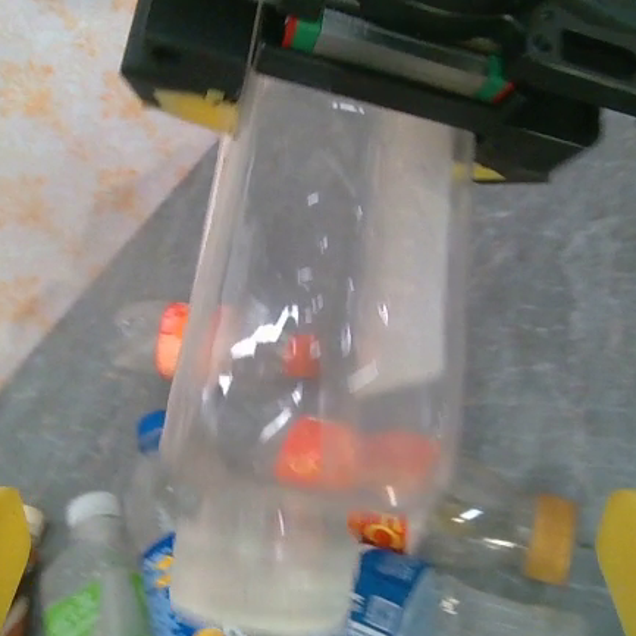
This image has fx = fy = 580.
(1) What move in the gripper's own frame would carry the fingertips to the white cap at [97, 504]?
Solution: It's 13.8 cm to the left, 20.8 cm down and 20.6 cm forward.
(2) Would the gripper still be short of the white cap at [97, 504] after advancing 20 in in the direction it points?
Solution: no
